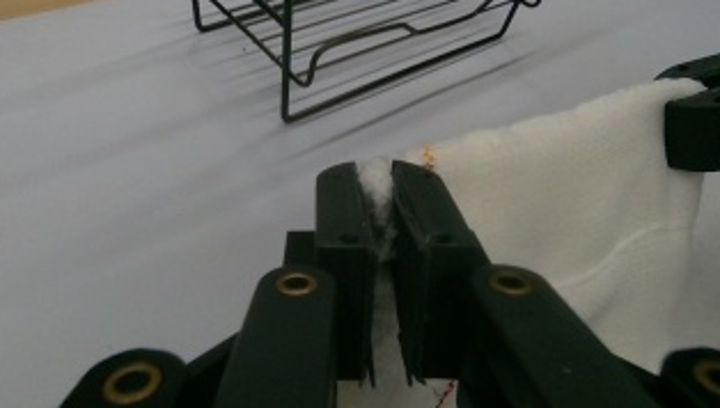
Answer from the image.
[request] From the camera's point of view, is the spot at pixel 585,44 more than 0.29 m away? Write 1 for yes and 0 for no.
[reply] 1
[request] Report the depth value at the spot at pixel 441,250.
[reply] Around 0.075 m.
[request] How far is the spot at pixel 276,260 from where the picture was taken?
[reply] Roughly 0.225 m.
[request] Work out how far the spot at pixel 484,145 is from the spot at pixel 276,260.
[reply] They're about 0.137 m apart.
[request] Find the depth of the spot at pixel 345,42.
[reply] It's about 0.330 m away.
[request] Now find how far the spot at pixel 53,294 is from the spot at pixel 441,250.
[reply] It's about 0.187 m.
